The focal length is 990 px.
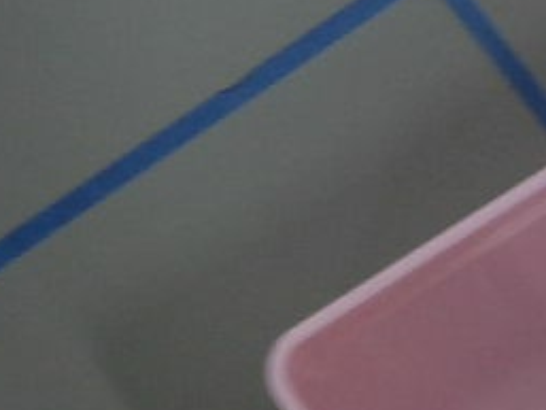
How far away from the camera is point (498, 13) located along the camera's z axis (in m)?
0.402

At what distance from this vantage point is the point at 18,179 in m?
0.395

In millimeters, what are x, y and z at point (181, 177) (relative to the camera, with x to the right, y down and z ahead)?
(-36, -11, 394)

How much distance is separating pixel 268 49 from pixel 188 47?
0.033 metres

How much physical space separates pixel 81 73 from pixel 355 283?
5.49 inches

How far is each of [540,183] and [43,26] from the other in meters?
0.217

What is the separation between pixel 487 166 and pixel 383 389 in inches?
3.84

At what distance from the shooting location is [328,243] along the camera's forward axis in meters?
0.389

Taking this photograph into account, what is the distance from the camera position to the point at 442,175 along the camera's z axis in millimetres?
393

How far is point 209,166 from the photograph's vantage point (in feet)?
1.294

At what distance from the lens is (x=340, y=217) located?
15.39 inches

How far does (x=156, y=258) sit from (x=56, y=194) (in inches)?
1.88

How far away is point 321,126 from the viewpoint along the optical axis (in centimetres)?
39.6

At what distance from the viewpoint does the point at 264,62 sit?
401 mm

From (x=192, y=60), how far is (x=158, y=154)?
41 millimetres

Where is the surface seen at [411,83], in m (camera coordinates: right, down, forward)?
(0.056, -0.049, 0.398)

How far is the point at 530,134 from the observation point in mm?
395

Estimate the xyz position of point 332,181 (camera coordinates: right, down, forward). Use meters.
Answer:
(0.024, -0.009, 0.393)
